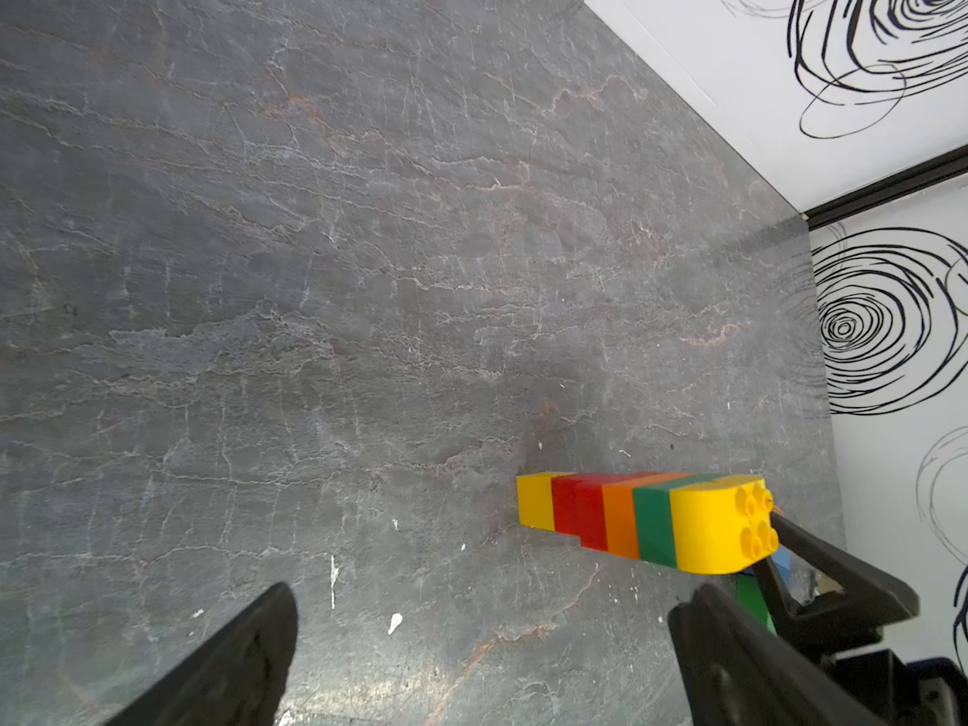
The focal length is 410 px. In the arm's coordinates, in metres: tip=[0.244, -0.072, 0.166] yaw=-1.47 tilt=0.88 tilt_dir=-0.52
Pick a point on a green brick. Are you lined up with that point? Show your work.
Green brick: at (650, 497)
Spot straight below the gripper: (329, 521)
Error right in the image ≈ 0.110 m
Error up in the image ≈ 0.014 m
Image right, in the arm's axes = (cos(yaw), sin(yaw)) = (cos(-1.47), sin(-1.47)) = (0.101, -0.995)
Image up, in the arm's axes = (-sin(yaw), cos(yaw)) = (0.995, 0.101)
Move = error right × image right + error up × image up = 0.110 × (0.101, -0.995) + 0.014 × (0.995, 0.101) = (0.025, -0.108) m
Target = tip + move = (0.244, -0.072) + (0.025, -0.108) = (0.269, -0.180) m
Length of the move = √(0.025² + (-0.108)²) = 0.111 m
Lined up (within 0.02 m)? 0.111 ≥ 0.02, so no
